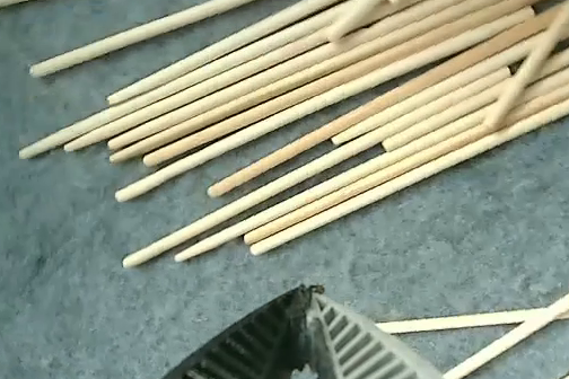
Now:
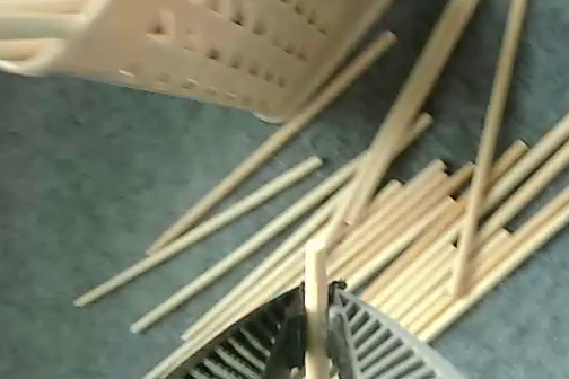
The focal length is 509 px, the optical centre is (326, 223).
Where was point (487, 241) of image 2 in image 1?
[552, 74]
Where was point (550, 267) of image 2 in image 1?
out of view
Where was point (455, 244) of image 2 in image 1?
[514, 67]
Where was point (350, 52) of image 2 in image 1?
out of view
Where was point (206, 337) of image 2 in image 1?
[147, 108]
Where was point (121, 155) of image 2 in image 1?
out of view
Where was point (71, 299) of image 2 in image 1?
out of view
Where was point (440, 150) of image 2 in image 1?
out of view
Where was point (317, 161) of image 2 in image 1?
out of view
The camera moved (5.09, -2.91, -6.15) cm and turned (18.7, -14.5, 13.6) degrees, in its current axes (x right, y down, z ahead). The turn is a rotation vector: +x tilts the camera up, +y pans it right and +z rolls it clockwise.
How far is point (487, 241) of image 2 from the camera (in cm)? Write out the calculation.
Same point in image 1: (552, 74)
Lens distortion: small
Without the rotation = (552, 74) rotated by (-18.7, 14.5, -13.6) degrees = (680, 166)
Shift in x = 680 − 487 = 193 px
Pixels from centre = 680 − 326 = 354 px
Depth = (focal length × move right − pixels from centre × move ahead) ÷ shift = (509 × 5.09 − 354 × (-6.15)) ÷ 193 = (2590.81 − (-2177.1)) ÷ 193 = 4767.91 ÷ 193 = 24.7 cm
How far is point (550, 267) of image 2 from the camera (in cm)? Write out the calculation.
Same point in image 1: out of view, so can't triangulate
Depth by eye ≈ 24.1 cm
